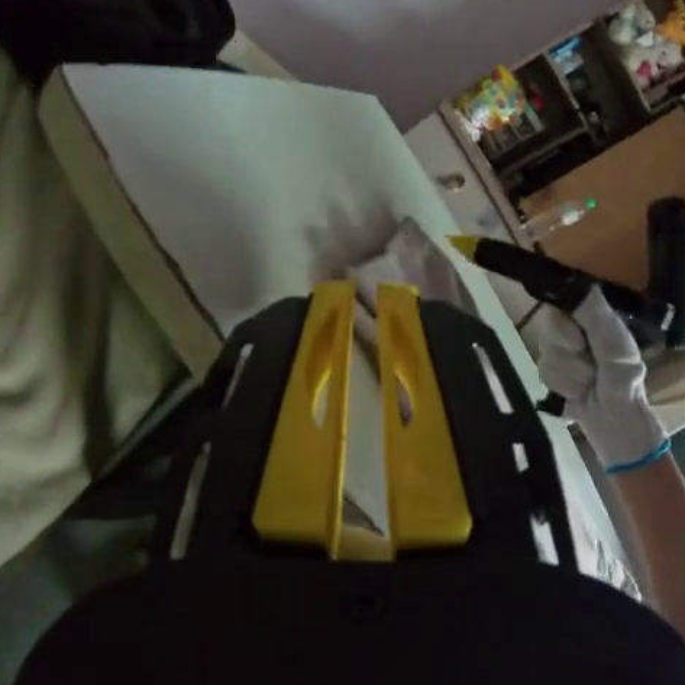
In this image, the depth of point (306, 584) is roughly 5.3 centimeters.
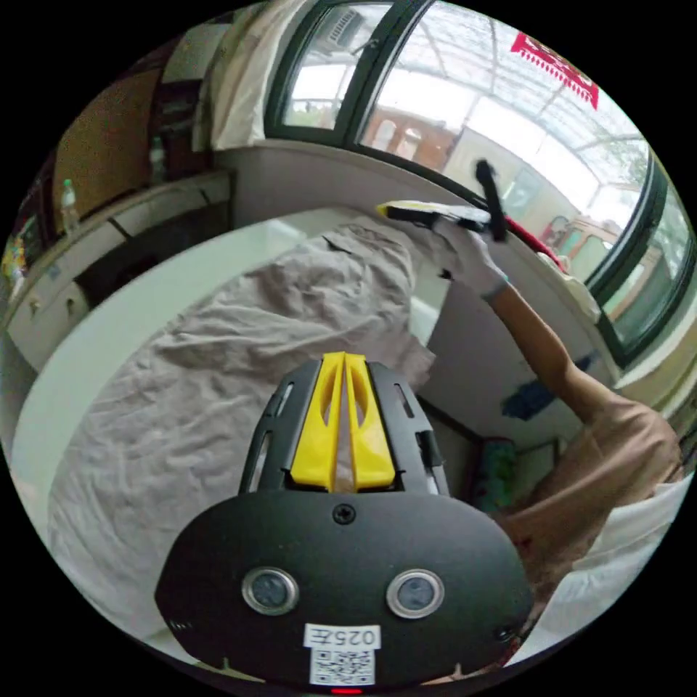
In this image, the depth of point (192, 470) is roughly 16.6 centimeters.
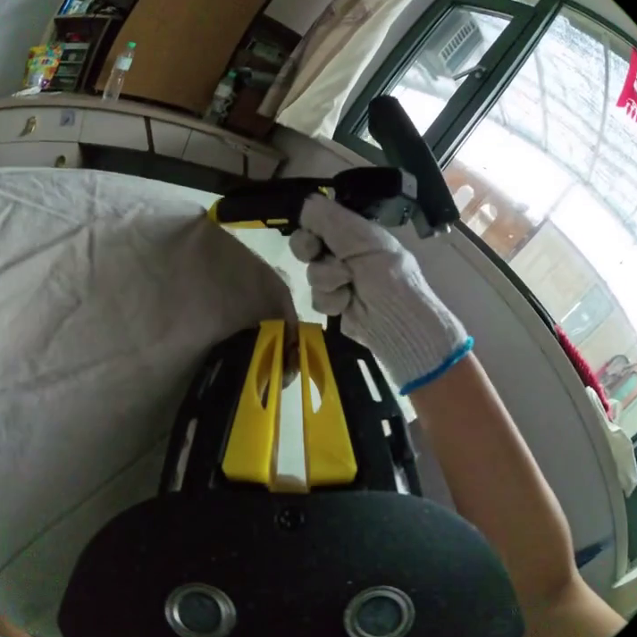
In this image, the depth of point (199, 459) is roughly 5.9 centimeters.
